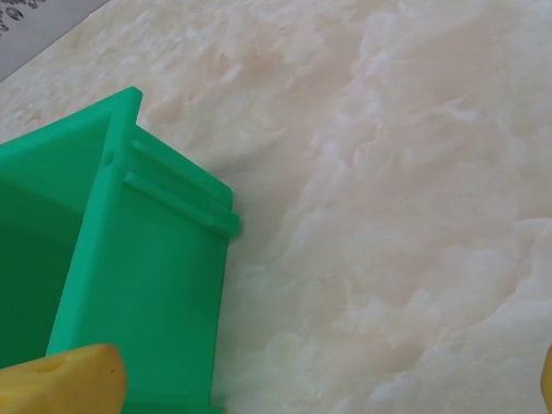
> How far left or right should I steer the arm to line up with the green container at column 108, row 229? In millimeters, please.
77mm to the left.
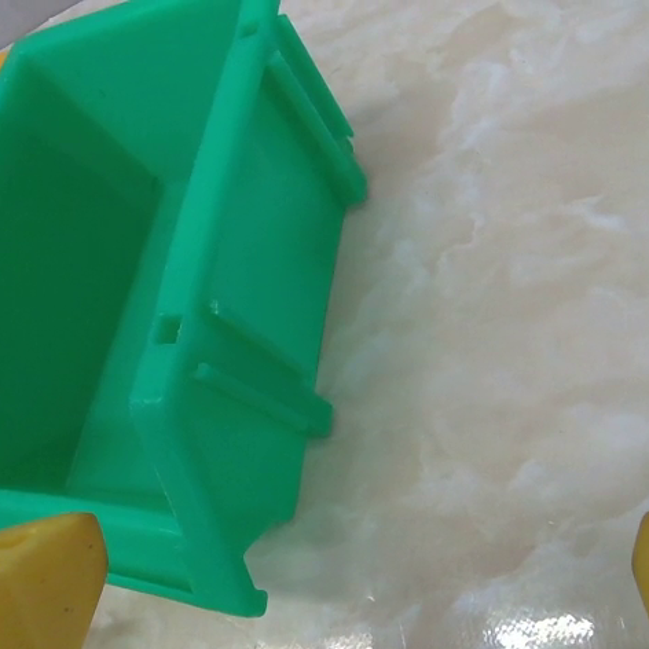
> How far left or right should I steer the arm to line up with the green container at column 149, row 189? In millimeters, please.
100mm to the left.
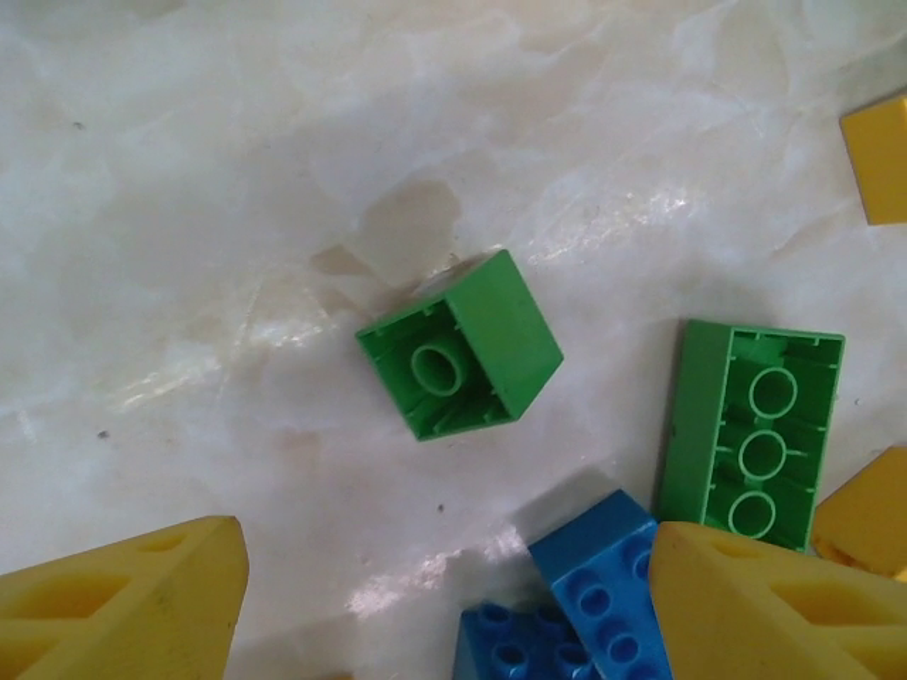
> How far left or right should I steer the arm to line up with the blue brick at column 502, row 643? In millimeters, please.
13mm to the right.
